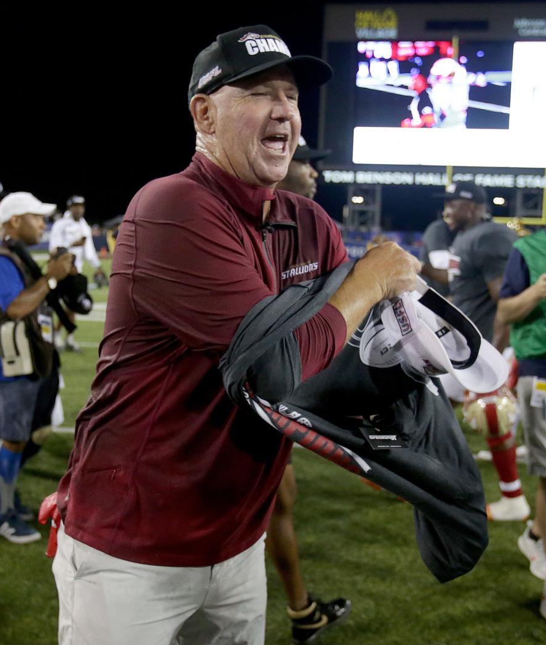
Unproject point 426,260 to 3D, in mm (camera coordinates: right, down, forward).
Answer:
(1480, -599, 6777)

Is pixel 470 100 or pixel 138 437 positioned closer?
pixel 138 437

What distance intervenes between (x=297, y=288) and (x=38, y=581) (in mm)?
3053

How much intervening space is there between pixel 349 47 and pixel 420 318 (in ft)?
73.6

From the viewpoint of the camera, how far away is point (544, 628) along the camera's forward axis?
3.35 m

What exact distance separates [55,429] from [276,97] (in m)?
5.69

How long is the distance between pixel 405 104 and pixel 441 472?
20948mm

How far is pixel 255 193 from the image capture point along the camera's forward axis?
5.41ft

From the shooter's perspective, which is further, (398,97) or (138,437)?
(398,97)

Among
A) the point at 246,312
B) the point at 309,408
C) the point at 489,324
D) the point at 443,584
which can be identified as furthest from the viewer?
the point at 489,324

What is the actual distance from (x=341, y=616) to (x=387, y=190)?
3467 centimetres

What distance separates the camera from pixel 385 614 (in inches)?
137

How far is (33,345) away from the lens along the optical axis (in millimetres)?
4363

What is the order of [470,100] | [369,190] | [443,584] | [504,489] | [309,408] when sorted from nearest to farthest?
[309,408] → [443,584] → [504,489] → [470,100] → [369,190]

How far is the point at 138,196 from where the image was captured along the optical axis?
1.51 m

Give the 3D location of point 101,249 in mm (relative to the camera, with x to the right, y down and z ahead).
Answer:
(-6578, -2786, 27075)

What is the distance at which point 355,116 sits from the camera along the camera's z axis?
2190 cm

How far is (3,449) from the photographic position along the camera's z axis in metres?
4.42

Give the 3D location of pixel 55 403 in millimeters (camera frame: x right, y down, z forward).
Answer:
(-1610, 597, 5235)

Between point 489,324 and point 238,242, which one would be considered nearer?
point 238,242

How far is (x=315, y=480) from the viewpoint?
17.9 feet

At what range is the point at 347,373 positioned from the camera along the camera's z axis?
5.37 feet

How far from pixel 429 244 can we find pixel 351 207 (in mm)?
19292
